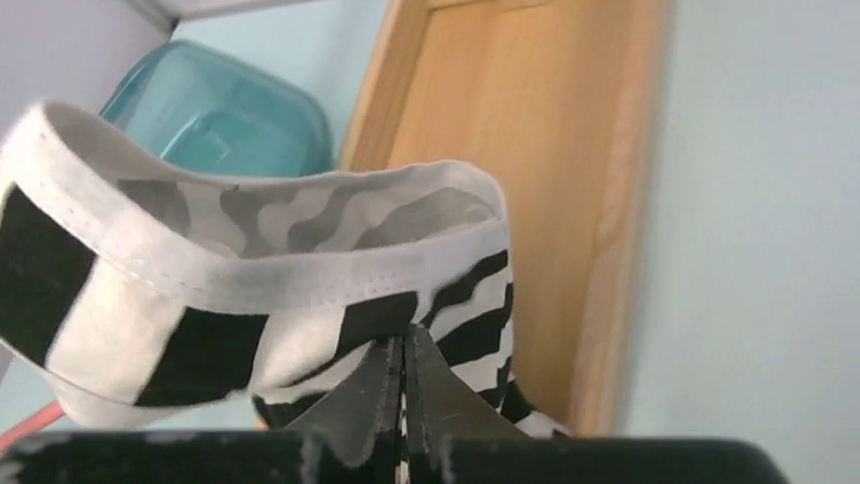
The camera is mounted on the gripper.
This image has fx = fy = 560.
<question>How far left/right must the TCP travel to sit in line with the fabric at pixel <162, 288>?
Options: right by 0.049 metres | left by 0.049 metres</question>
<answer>left by 0.049 metres</answer>
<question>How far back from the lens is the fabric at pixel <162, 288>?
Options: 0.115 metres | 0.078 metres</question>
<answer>0.115 metres</answer>
